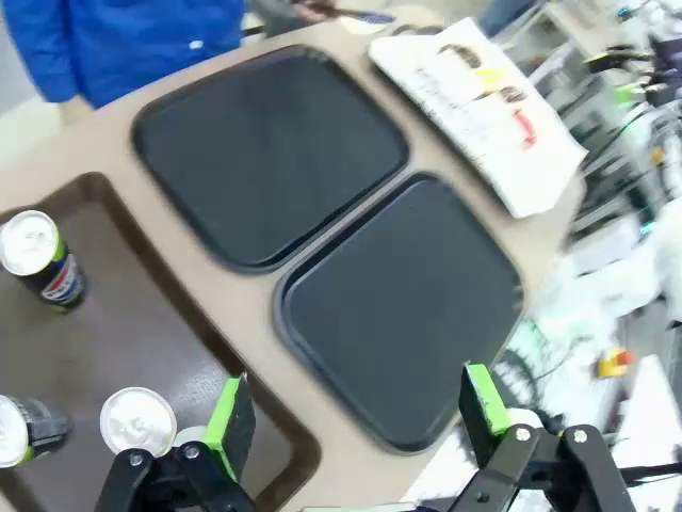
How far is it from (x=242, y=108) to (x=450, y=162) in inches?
12.72

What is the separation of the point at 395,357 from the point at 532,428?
13.80 inches

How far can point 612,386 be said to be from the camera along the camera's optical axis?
0.861 m

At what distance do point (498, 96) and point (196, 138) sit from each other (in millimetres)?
543

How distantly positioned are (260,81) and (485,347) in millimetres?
478

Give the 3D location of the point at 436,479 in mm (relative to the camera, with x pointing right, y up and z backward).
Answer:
(159, -363, -561)

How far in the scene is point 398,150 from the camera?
539 mm

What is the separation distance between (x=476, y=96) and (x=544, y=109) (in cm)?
22.2

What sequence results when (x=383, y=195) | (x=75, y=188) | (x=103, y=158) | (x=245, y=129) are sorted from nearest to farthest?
(x=75, y=188)
(x=103, y=158)
(x=245, y=129)
(x=383, y=195)

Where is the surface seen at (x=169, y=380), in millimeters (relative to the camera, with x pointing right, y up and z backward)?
(-163, -113, -332)

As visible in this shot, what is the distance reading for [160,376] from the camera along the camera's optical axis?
1.082 ft

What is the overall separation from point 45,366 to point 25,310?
6.0 centimetres

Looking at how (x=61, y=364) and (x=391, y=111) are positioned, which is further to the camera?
(x=391, y=111)

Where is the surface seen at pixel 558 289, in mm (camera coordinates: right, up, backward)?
(537, -70, -848)

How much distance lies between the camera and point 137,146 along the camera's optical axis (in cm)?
39.5

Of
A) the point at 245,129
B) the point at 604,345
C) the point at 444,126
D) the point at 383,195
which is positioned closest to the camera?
the point at 245,129

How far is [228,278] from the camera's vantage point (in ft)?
1.285

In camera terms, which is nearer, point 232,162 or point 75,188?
point 75,188

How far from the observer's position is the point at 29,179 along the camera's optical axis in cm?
33.2

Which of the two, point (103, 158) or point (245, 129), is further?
point (245, 129)

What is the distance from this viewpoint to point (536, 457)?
85 mm

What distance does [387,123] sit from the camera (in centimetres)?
54.9

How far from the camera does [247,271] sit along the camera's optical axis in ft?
1.310
